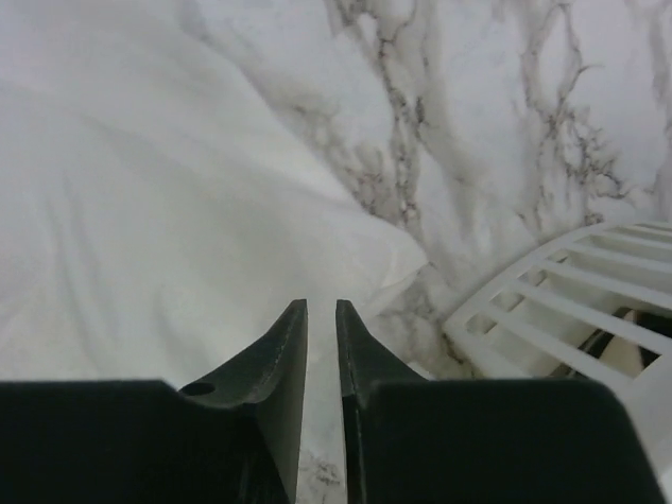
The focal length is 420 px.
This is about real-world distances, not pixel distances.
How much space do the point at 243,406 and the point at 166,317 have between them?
0.607 ft

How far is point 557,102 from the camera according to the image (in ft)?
0.844

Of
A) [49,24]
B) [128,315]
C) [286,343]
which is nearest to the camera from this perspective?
[286,343]

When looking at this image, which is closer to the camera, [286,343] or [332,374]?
[286,343]

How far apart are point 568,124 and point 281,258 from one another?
200 mm

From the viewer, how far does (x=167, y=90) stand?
0.658 feet

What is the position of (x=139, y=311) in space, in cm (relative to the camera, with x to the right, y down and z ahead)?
(-10.6, 3.2, 22.3)

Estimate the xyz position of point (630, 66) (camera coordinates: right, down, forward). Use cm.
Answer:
(18.9, -11.9, 26.4)

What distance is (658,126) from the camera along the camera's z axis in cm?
28.2

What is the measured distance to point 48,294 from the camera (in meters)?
0.208

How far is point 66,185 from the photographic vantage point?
19.8 centimetres

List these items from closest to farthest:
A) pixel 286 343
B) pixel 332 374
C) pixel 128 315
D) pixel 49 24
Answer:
pixel 286 343
pixel 49 24
pixel 128 315
pixel 332 374

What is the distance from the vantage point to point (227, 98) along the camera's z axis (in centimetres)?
20.8

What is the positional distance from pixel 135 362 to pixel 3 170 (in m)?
0.114

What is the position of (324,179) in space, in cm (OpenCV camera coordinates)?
(-0.6, -4.0, 23.1)

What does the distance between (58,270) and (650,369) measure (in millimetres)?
259

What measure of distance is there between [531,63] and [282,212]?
0.173 meters

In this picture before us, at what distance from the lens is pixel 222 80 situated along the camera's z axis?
206mm

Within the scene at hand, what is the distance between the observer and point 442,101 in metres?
0.238

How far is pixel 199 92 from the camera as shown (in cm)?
20.4

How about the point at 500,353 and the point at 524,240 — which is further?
the point at 524,240

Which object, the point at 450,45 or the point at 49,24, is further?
the point at 450,45

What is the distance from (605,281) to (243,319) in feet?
0.646
